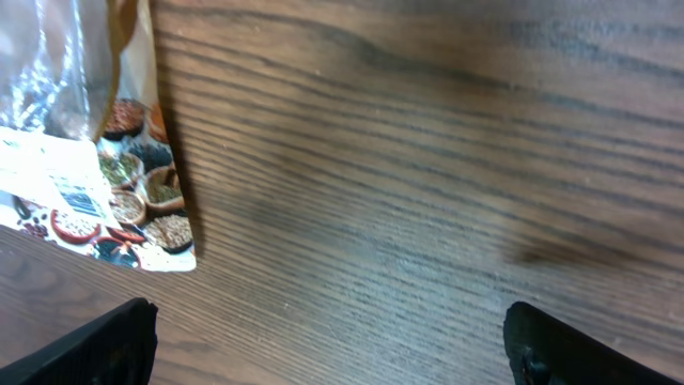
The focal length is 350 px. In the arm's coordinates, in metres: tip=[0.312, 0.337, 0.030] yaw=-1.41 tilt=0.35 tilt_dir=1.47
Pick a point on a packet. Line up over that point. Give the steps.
Packet: pixel (91, 196)
Where the gripper would land: (372, 253)
Offset right in the picture ≈ -0.095 m
Offset up in the picture ≈ 0.022 m
Picture right, in the arm's axes = (cos(yaw), sin(yaw)) = (cos(-1.41), sin(-1.41)) = (0.160, -0.987)
Picture up, in the arm's axes = (-sin(yaw), cos(yaw)) = (0.987, 0.160)
Move = offset right · picture right + offset up · picture up = -0.095 · (0.160, -0.987) + 0.022 · (0.987, 0.160) = (0.007, 0.097) m
Goal = tip + move = (0.312, 0.337) + (0.007, 0.097) = (0.319, 0.434) m
Distance to move = √(0.007² + 0.097²) = 0.097 m
Lined up to begin with (within 0.02 m)? 0.097 ≥ 0.02, so no
